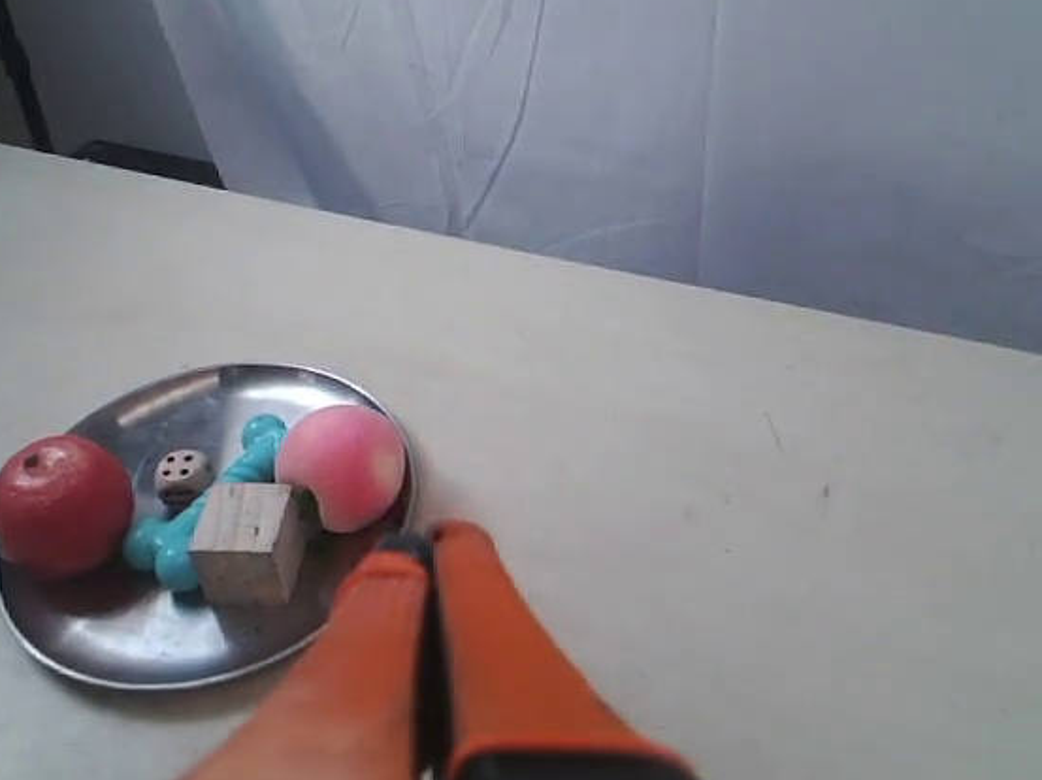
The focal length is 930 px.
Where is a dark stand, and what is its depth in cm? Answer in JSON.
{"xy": [8, 36], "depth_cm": 108.0}
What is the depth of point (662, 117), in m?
0.809
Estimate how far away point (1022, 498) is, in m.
0.547
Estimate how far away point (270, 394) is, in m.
0.675
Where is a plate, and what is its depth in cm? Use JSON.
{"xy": [121, 639], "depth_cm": 52.7}
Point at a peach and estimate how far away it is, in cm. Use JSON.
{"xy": [341, 470], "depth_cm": 53.5}
